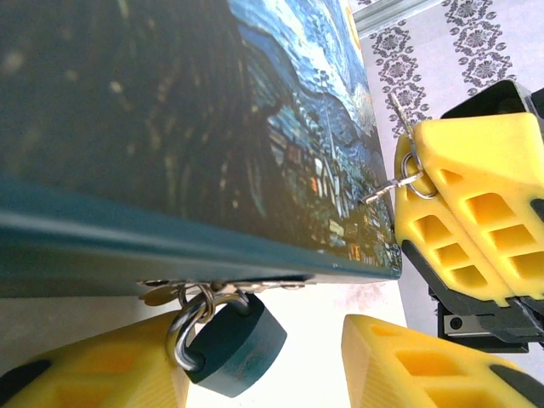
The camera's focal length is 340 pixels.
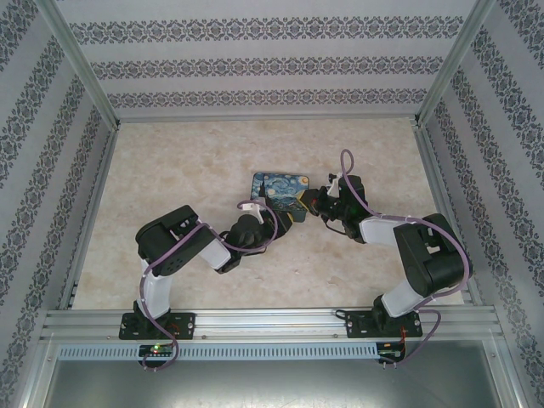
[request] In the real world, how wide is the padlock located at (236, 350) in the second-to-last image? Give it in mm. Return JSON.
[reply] {"result_mm": 25}
